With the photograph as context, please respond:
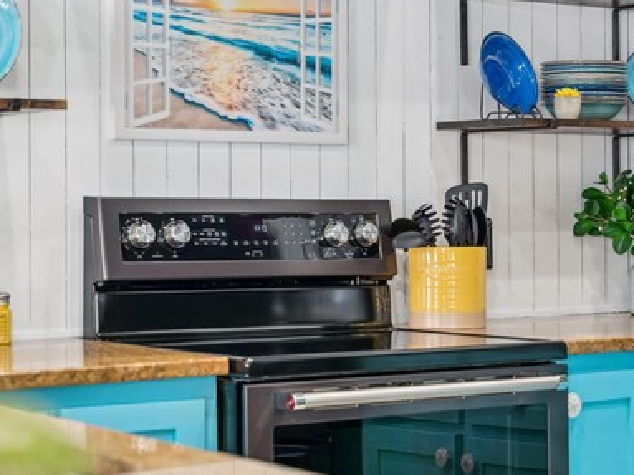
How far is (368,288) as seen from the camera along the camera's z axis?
141 inches

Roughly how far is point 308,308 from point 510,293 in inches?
28.3

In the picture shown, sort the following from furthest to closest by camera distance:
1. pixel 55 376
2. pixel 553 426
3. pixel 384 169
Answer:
1. pixel 384 169
2. pixel 553 426
3. pixel 55 376

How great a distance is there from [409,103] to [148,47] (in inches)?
31.2

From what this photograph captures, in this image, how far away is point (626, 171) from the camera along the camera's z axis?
4.06 meters

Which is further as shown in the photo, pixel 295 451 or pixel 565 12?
pixel 565 12

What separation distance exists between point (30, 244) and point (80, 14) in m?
0.54

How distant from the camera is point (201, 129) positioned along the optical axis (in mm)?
3423

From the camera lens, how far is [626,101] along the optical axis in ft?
13.1

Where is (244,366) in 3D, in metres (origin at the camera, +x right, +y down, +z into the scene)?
(-0.14, 0.25, 2.78)

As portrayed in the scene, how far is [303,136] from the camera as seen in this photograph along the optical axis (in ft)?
11.8

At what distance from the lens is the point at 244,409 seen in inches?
109

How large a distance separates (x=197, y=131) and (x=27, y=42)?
1.50 feet

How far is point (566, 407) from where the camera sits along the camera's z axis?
10.5 feet

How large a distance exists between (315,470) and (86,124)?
990 millimetres

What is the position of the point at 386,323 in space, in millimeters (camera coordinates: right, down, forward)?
(171, 213, 3612)

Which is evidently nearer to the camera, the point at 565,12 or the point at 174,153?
the point at 174,153

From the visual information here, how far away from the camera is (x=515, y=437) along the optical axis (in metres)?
3.12

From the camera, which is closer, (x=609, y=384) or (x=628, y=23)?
(x=609, y=384)

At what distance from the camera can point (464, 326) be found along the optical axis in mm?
3535

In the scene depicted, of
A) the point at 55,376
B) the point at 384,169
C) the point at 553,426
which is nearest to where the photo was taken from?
the point at 55,376

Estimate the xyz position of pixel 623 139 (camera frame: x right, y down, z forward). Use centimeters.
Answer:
(88, -28, 422)

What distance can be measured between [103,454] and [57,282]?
181 cm
